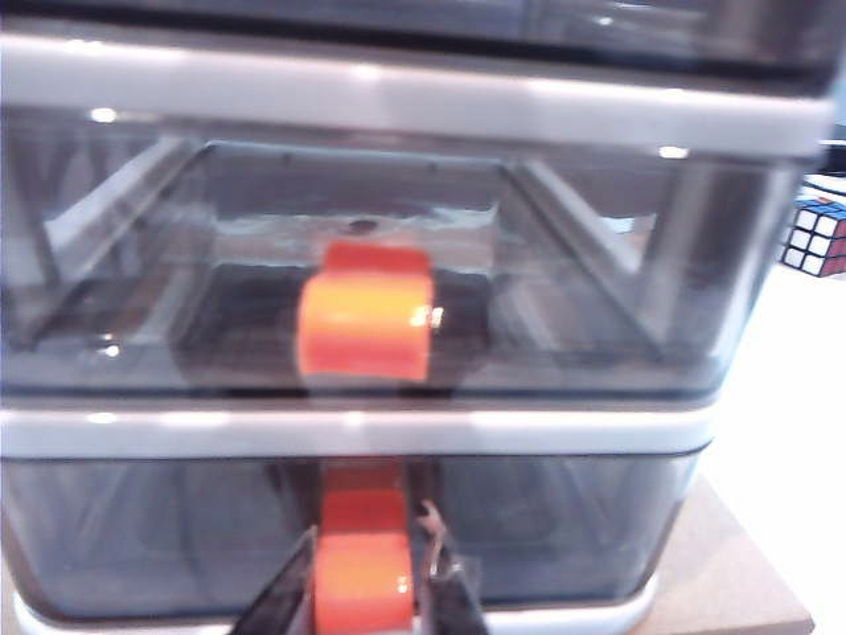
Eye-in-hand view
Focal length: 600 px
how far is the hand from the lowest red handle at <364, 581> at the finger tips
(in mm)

4 millimeters away.

